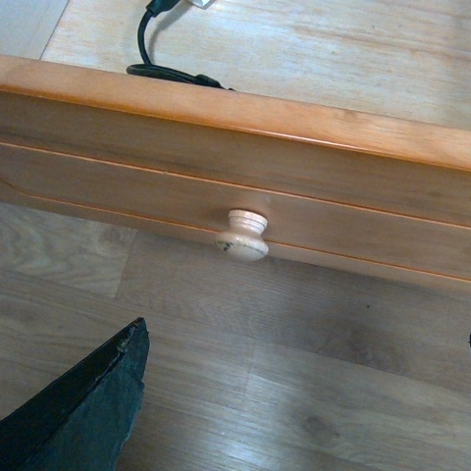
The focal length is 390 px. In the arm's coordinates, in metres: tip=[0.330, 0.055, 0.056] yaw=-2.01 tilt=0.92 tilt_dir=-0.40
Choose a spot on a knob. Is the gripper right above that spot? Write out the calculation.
Knob: pixel (241, 240)
Spot straight below the gripper: (290, 386)
Error right in the image ≈ -0.023 m
Error up in the image ≈ 0.047 m
Image right, in the arm's axes = (cos(yaw), sin(yaw)) = (cos(-2.01), sin(-2.01)) = (-0.425, -0.905)
Image up, in the arm's axes = (-sin(yaw), cos(yaw)) = (0.905, -0.425)
Move = error right × image right + error up × image up = -0.023 × (-0.425, -0.905) + 0.047 × (0.905, -0.425) = (0.052, 0.001) m
Goal = tip + move = (0.330, 0.055) + (0.052, 0.001) = (0.382, 0.056) m
Distance to move = √(0.052² + 0.001²) = 0.052 m
Lined up (within 0.02 m)? 0.052 ≥ 0.02, so no
